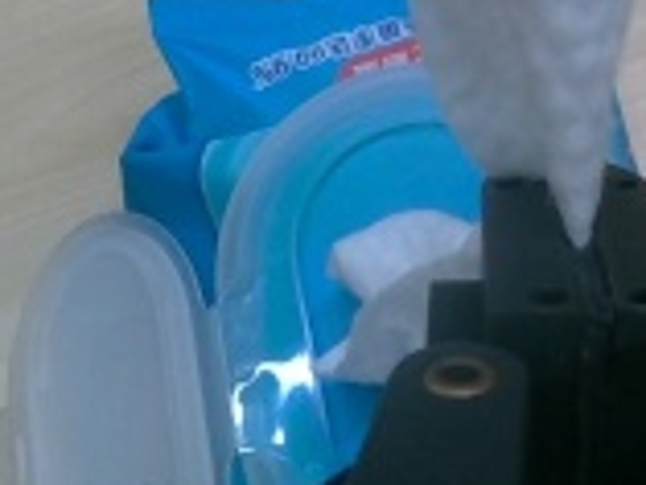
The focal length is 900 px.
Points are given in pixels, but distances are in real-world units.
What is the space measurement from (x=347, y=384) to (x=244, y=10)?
0.366ft

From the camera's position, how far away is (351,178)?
178mm

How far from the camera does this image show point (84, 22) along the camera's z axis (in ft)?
0.896

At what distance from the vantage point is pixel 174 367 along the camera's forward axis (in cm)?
17.8

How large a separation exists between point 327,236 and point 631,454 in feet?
0.334

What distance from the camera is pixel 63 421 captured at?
0.195 meters

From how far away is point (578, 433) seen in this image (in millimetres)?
81

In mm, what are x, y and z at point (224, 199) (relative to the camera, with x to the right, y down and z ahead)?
(-19, -9, 183)

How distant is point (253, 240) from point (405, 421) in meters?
0.111

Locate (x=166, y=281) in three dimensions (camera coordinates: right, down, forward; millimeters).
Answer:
(-30, 7, 184)

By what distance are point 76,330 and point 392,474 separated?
14.5cm

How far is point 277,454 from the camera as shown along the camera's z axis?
0.166m

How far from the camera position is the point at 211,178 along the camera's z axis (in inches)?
7.31

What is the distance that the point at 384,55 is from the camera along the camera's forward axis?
22.6 centimetres

